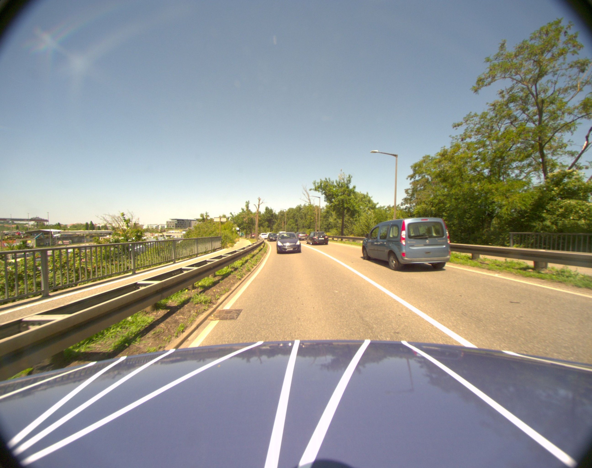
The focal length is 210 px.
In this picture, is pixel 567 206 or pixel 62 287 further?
pixel 567 206

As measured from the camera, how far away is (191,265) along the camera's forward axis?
934cm

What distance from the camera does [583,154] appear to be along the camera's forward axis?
8577 mm

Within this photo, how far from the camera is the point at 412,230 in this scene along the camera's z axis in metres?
6.04

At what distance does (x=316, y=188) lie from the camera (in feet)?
80.7

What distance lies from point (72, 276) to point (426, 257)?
10.6m

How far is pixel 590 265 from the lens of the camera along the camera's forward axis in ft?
14.8

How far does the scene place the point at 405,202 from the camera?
31670 millimetres

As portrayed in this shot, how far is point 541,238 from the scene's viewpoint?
9.04 meters

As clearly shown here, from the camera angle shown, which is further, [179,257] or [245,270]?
[179,257]

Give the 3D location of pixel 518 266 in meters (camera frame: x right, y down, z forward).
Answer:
(6.96, 0.95, 6.53)

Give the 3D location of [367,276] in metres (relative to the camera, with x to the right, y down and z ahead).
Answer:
(2.40, 1.36, 7.07)

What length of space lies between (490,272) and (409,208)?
27.2m

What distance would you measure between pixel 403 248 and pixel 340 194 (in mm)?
18757

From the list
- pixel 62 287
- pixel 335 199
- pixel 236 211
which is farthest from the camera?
pixel 236 211

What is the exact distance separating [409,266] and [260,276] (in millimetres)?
5054

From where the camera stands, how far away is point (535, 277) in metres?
5.58

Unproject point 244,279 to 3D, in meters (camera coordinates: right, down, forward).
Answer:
(-1.78, 1.46, 7.02)

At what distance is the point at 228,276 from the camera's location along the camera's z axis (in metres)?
6.78

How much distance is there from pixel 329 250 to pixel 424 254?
32.0ft

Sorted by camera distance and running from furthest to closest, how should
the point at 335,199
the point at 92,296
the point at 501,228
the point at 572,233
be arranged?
the point at 335,199 > the point at 501,228 > the point at 572,233 > the point at 92,296

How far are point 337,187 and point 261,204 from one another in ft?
31.0
